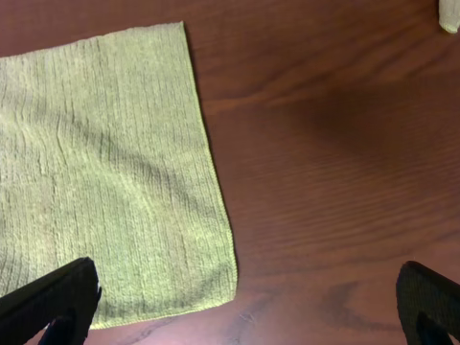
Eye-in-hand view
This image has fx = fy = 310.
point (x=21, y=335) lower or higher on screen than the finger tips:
lower
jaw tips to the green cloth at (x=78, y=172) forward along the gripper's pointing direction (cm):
21.4
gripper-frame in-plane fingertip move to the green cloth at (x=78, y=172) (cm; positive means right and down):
[-17.2, 6.2]
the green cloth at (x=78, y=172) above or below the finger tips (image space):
above
